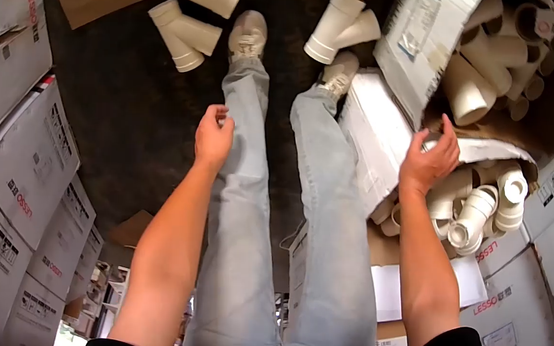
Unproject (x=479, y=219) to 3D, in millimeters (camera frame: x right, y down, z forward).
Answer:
(473, 130, 567)

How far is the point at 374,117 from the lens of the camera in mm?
658

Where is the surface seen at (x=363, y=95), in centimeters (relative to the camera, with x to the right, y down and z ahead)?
(22.8, -19.5, 72.5)

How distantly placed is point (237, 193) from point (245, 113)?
217 millimetres

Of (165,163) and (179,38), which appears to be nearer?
(179,38)

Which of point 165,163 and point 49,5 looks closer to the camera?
point 49,5

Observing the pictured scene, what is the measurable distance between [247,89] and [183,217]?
38.9 cm

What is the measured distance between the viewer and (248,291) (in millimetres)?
459

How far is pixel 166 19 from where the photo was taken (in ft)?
2.027

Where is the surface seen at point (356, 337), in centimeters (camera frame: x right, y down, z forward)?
(13.5, 28.1, 42.7)

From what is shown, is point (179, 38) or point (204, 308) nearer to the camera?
point (204, 308)

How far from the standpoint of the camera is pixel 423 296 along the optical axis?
33.9cm

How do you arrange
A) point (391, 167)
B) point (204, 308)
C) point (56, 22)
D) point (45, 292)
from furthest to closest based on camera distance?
point (45, 292) > point (56, 22) > point (391, 167) > point (204, 308)

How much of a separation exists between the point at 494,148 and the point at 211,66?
2.557ft

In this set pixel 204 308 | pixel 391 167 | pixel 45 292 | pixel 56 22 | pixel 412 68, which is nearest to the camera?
pixel 204 308

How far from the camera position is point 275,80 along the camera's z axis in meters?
0.875

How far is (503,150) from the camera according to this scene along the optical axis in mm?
511

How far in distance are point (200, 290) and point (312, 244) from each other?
22.4 cm

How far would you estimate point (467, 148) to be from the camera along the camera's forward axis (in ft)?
1.662

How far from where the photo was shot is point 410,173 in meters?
0.493

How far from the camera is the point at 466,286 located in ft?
2.361

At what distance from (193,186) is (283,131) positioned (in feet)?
2.086

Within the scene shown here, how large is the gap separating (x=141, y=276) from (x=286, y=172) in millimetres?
923
